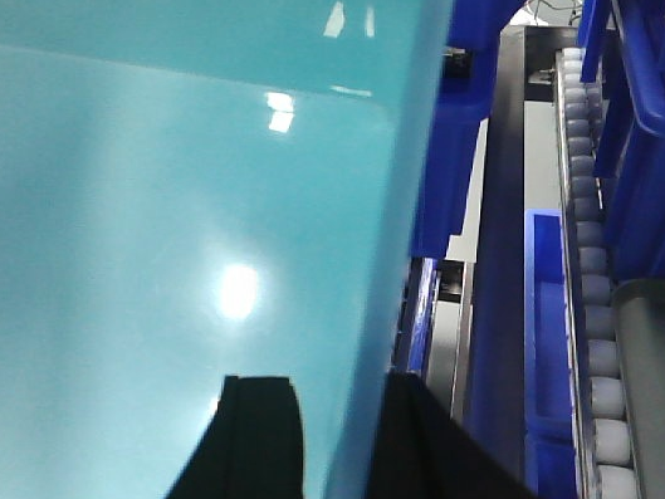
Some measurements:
dist the spot at 77,435 to the spot at 269,65? Report lengths in inches. No need to be exact. Use a full sentence.
Answer: Measured point to point, the spot at 77,435 and the spot at 269,65 are 5 inches apart.
what depth is the spot at 77,435 at
Report lengths in inches. No need to be exact. Use a full sentence.
Answer: Relative to the camera, the spot at 77,435 sits at a depth of 7 inches.
Tell me how far it is between the spot at 98,236 and the spot at 332,209. Report lengths in inches. No need to be exact. Use a full sentence.
Answer: The straight-line distance between the spot at 98,236 and the spot at 332,209 is 3 inches.
distance camera the spot at 332,209
Report lengths in inches. No need to be exact. Use a full sentence.
Answer: Relative to the camera, the spot at 332,209 sits at a depth of 8 inches.
Is the spot at 269,65 less than 5 inches out from the lens?
Answer: No
what is distance of the spot at 360,279 to the camera
Report lengths in inches. No need to be exact. Use a full sentence.
Answer: Along the camera's viewing axis, the spot at 360,279 is 8 inches out.
